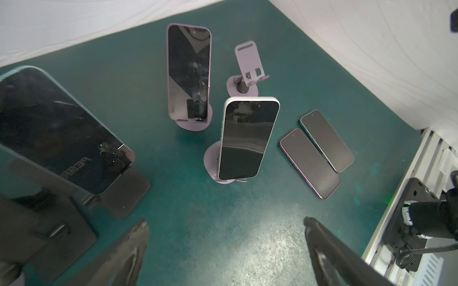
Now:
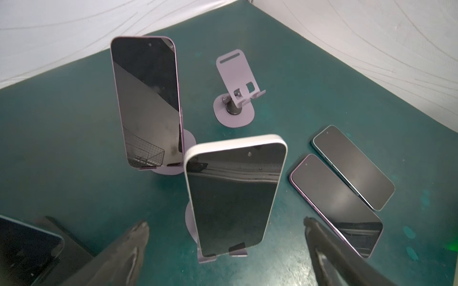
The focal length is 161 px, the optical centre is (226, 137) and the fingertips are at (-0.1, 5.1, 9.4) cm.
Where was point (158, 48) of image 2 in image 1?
[199, 35]
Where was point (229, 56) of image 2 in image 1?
[245, 45]
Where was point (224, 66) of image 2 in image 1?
[240, 53]
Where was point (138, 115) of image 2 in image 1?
[180, 82]
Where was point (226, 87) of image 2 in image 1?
[240, 69]
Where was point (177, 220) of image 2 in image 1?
[198, 161]
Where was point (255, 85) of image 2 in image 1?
[261, 71]
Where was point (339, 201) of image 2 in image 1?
[313, 163]
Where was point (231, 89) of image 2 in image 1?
[244, 72]
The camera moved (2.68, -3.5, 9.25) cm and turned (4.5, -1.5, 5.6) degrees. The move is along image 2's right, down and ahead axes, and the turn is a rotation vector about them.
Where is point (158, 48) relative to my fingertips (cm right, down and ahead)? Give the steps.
In image 1: (199, 35)
Lens distortion: small
Without the rotation = (199, 35) rotated by (-4.5, 1.5, -5.6) degrees = (196, 55)
Disparity in x = 196 - 158 = 38 px
Pixels from centre = 196 - 226 = -30 px
Depth = (focal length * move right - pixels from centre * move ahead) / disparity = (161 * 2.68 - (-30) * 9.25) / 38 = (431.48 - (-277.5)) / 38 = 708.98 / 38 = 18.7 cm
Right of the camera ~ -7.9 cm
Down from the camera ~ -9.7 cm
From the fingertips = (right, down, depth) - fingertips = (-7.9, -9.7, 18.7) - (-0.1, 5.1, 9.4) = (-7.8, -14.8, 9.3) cm
Between the fingers? no
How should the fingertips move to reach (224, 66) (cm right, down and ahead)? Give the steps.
In image 1: (240, 53)
Lens distortion: small, but non-square pixels can throw off triangulation
Depth ~ 25.4 cm
Right of the camera ~ -0.3 cm
Down from the camera ~ -10.5 cm
From the fingertips = (right, down, depth) - fingertips = (-0.3, -10.5, 25.4) - (-0.1, 5.1, 9.4) = (-0.2, -15.6, 16.0) cm
Between the fingers? no
